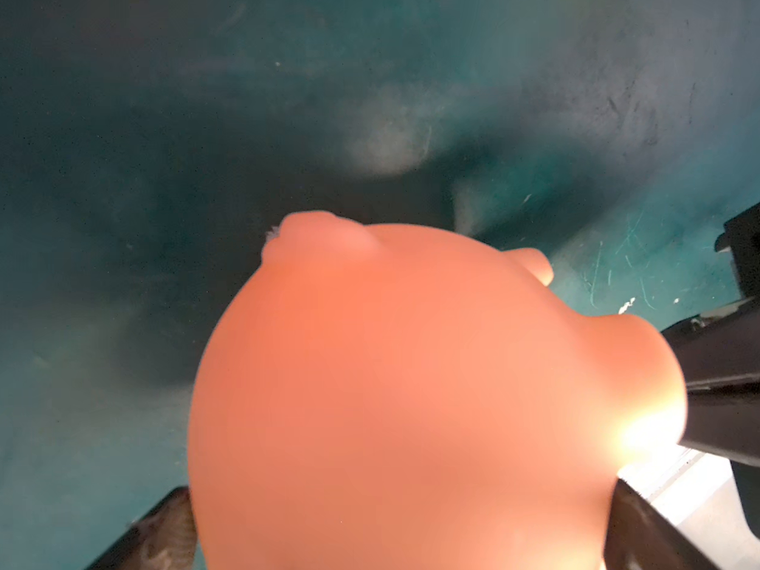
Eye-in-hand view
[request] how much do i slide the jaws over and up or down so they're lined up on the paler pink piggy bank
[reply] 0.4 cm right, 2.7 cm up.
